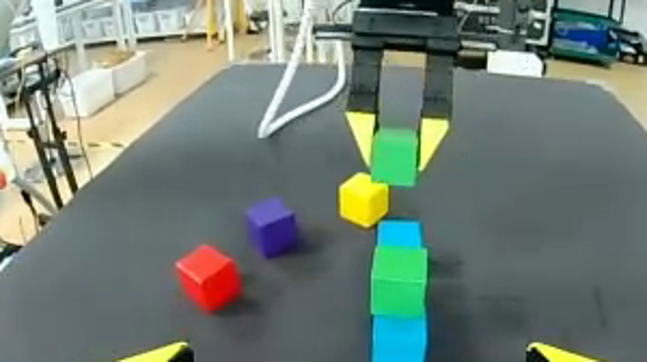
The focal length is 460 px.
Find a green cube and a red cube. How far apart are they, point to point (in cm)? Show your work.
Green cube: at (397, 266), depth: about 25.0 cm
Red cube: at (205, 272), depth: about 28.3 cm
Offset in the image plane: about 12.4 cm
Depth offset = 28.3 - 25.0 = 3.3 cm
Distance = sqrt(offset in the image plane^2 + depth offset^2) = sqrt(12.4^2 + 3.3^2) = 12.8 cm
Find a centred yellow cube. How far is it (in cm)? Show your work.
Pixel: (359, 195)
Edges: (341, 187), (385, 213)
Size in the image = sqrt((385 - 341)^2 + (213 - 187)^2) = 51 px
Physical size: about 4.4 cm
Depth = focal length * physical size / size in the image = 460 * 4.4 / 51 = 39.7 cm
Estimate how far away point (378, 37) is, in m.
0.315
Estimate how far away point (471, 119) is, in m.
0.571
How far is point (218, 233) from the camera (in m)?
0.368
